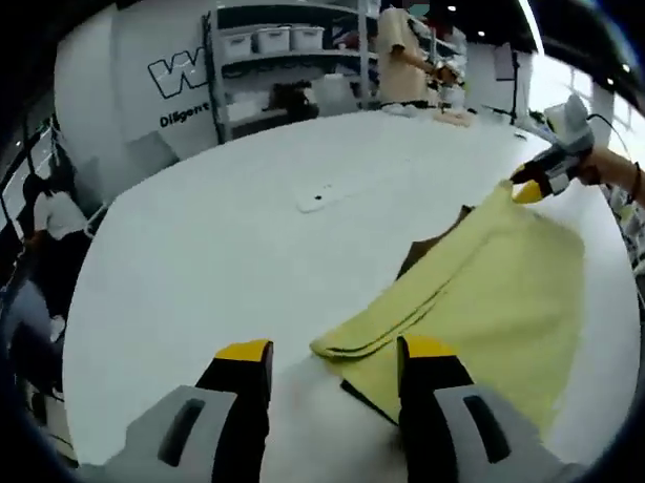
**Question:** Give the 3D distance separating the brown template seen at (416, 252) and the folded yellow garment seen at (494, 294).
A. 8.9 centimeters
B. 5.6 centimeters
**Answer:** A. 8.9 centimeters

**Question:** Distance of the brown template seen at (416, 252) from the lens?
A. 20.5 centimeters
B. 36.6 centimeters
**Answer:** A. 20.5 centimeters

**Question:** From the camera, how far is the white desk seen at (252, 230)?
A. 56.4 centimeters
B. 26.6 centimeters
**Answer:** B. 26.6 centimeters

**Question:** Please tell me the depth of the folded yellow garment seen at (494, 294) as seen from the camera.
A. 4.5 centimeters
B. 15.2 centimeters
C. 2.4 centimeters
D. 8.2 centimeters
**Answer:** B. 15.2 centimeters

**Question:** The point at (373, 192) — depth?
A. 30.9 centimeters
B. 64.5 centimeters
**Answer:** A. 30.9 centimeters

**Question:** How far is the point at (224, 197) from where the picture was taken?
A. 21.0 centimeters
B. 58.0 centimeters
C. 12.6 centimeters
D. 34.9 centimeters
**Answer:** D. 34.9 centimeters

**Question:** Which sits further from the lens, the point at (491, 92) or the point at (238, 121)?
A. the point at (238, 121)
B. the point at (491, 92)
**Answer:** B. the point at (491, 92)

